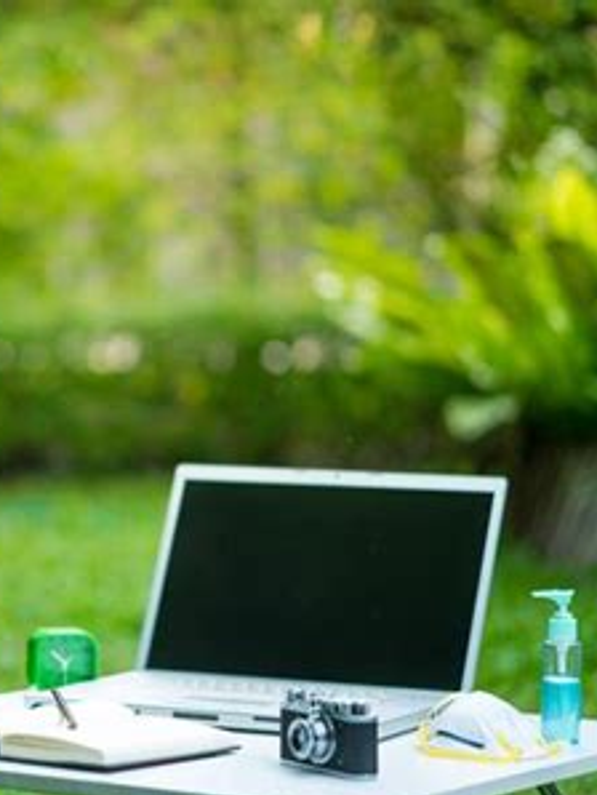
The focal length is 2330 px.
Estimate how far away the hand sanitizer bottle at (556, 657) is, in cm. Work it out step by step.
Edge pixels: (553, 589), (565, 744)
Real size ≈ 24.1 cm
Size in the image = √((565 − 553)² + (744 − 589)²) = 155 px
Depth = focal length × real size ÷ size in the image = 2330 × 24.1 ÷ 155 = 362.3 cm
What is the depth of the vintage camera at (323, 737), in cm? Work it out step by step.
Edge pixels: (279, 736), (379, 736)
Real size ≈ 14.1 cm
Size in the image = 379 − 279 = 100 px
Depth = focal length × real size ÷ size in the image = 2330 × 14.1 ÷ 100 = 328.5 cm
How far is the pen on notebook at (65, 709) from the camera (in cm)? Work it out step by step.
Edge pixels: (53, 688), (75, 730)
Real size ≈ 7.0 cm
Size in the image = √((75 − 53)² + (730 − 688)²) = 47 px
Depth = focal length × real size ÷ size in the image = 2330 × 7.0 ÷ 47 = 347.0 cm
